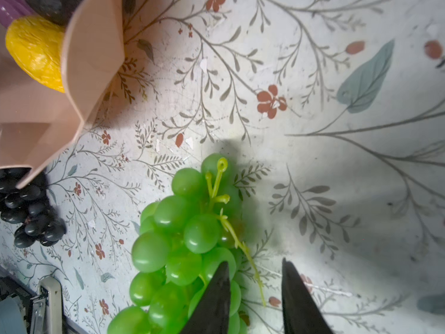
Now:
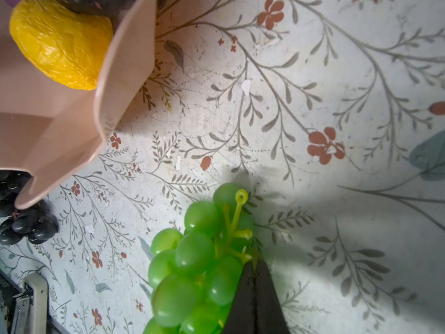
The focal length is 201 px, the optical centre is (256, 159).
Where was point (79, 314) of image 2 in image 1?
[89, 308]
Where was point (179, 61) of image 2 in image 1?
[150, 55]
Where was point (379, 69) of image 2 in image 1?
[303, 25]
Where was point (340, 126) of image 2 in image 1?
[280, 82]
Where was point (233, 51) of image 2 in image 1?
[190, 36]
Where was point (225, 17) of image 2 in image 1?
[181, 10]
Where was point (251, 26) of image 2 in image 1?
[202, 12]
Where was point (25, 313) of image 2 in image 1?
[43, 316]
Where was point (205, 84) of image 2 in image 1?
[171, 70]
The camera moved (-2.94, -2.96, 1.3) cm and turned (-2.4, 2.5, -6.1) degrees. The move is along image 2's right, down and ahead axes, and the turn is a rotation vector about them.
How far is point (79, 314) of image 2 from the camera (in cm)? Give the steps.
Same point in image 1: (89, 308)
Lens distortion: small, but non-square pixels can throw off triangulation
Estimated depth ~ 23.4 cm
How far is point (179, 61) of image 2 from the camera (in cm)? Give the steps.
Same point in image 1: (150, 55)
Lens distortion: small, but non-square pixels can throw off triangulation
Estimated depth ~ 14.3 cm
